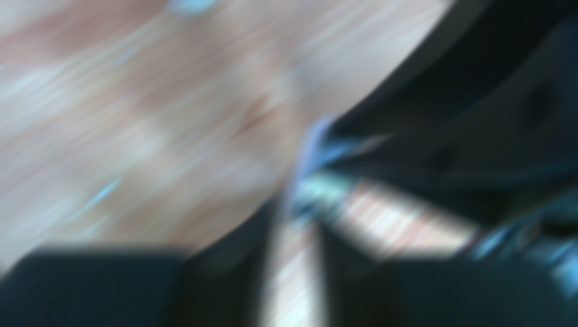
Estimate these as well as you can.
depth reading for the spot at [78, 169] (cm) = 11
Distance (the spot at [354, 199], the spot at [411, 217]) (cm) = 6
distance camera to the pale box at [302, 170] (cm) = 16
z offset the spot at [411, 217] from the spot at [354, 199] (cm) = 3
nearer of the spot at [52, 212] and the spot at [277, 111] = spot at [52, 212]
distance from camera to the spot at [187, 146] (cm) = 13
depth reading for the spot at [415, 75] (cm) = 10
